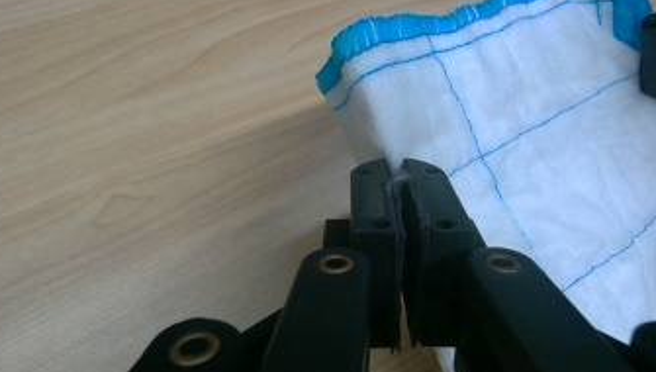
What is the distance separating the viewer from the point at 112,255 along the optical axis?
0.15 m

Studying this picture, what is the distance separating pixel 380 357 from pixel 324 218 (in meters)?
0.05

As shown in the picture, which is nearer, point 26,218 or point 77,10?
point 26,218

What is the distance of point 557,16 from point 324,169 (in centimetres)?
10.0

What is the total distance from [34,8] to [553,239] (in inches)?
9.29

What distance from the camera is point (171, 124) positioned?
179 mm

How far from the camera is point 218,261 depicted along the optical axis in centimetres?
15.3

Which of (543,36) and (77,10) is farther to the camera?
(77,10)

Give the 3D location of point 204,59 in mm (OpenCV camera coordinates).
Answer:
(-56, -58, 198)

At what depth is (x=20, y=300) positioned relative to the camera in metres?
0.14

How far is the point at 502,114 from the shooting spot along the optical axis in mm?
116

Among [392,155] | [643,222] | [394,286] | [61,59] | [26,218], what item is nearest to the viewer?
[394,286]

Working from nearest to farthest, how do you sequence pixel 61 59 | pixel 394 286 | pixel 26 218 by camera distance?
pixel 394 286
pixel 26 218
pixel 61 59

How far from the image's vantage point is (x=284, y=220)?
163 mm

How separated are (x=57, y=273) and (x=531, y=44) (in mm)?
169

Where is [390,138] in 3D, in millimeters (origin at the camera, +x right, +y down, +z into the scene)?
(15, -12, 101)

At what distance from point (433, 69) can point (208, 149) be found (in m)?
0.10

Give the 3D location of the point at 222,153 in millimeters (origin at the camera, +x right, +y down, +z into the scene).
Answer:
(-42, -13, 175)

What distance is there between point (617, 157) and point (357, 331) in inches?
4.64

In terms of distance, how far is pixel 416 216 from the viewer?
0.271 feet

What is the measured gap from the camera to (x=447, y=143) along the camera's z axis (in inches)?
4.18

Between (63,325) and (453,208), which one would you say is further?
(63,325)

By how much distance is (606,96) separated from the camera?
0.433ft
